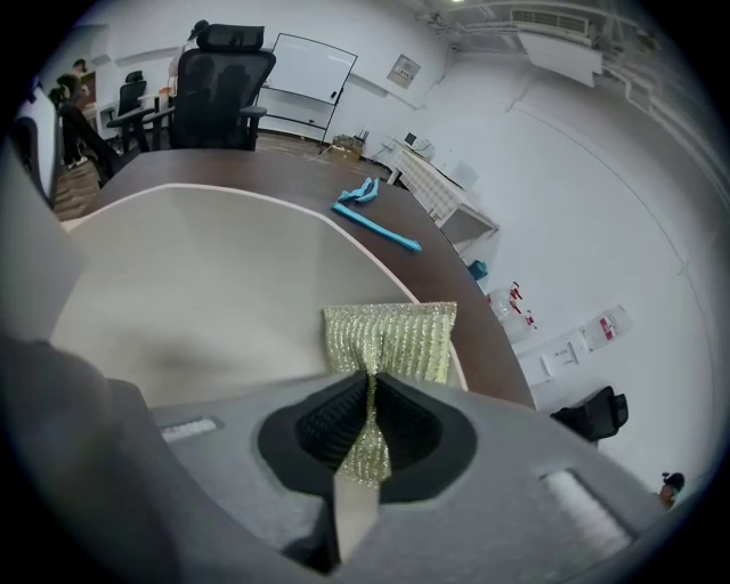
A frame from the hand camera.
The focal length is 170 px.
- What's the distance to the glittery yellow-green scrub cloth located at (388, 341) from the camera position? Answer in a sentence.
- That's 0.4 feet.
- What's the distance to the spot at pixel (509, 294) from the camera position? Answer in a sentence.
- That's 4.6 feet.
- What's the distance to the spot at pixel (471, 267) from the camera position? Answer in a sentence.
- That's 6.5 feet.
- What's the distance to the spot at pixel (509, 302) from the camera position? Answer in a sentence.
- That's 4.4 feet.
